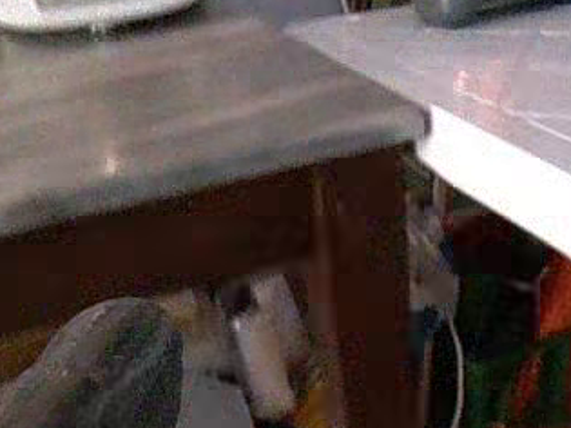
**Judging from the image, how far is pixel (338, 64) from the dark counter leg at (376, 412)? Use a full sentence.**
Between pixel (338, 64) and the dark counter leg at (376, 412), the distance is 285 mm.

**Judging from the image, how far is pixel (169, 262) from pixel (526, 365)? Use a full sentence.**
Between pixel (169, 262) and pixel (526, 365), the distance is 795 mm.

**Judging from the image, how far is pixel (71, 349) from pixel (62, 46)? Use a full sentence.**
Between pixel (71, 349) and pixel (62, 46), the distance is 751 mm.

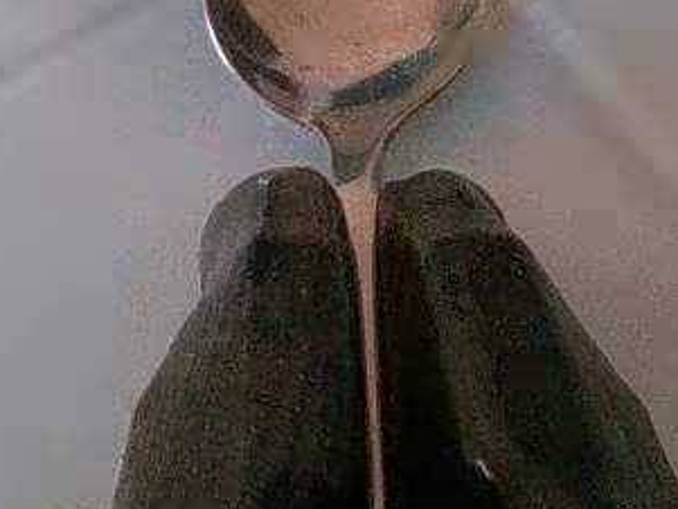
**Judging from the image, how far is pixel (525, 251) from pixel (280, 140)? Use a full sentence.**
Between pixel (525, 251) and pixel (280, 140), the distance is 46 mm.

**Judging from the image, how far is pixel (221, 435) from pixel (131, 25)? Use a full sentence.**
Between pixel (221, 435) and pixel (131, 25), the distance is 94 mm.

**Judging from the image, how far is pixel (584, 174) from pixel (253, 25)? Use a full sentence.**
Between pixel (584, 174) and pixel (253, 25), the distance is 45 mm.

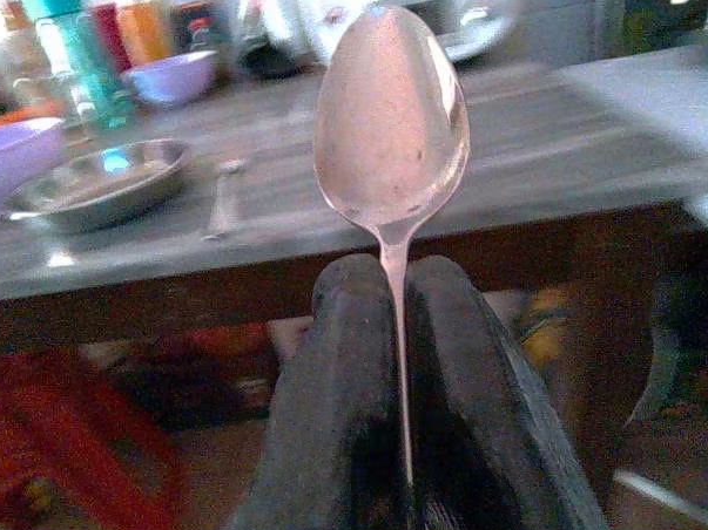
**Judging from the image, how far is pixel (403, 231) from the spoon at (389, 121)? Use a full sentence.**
Between pixel (403, 231) and the spoon at (389, 121), the distance is 28 mm.

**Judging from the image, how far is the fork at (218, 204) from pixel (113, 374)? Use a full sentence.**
Between the fork at (218, 204) and pixel (113, 374), the distance is 773 mm.

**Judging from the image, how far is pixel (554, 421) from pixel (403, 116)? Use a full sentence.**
Between pixel (554, 421) and pixel (403, 116), the distance is 79 mm.

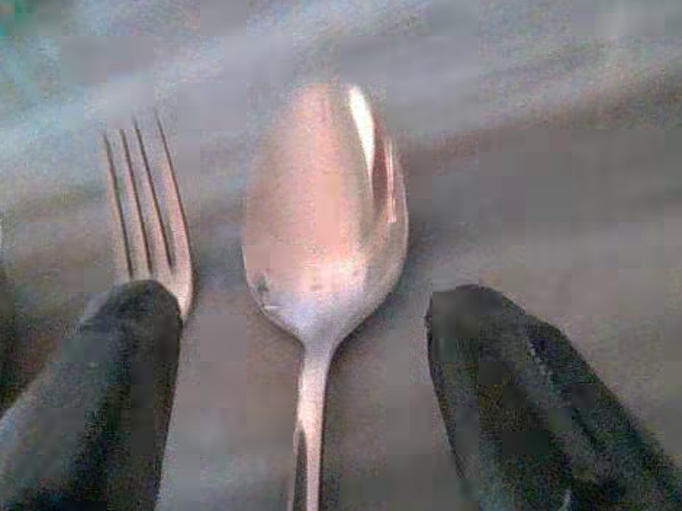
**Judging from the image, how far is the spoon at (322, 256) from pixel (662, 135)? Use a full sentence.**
Between the spoon at (322, 256) and pixel (662, 135), the distance is 79 mm.

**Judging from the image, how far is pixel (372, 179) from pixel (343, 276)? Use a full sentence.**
Between pixel (372, 179) and pixel (343, 276), the distance is 21 mm.

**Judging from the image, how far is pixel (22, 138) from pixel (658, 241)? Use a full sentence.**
Between pixel (22, 138) and pixel (658, 241), the distance is 267 mm.

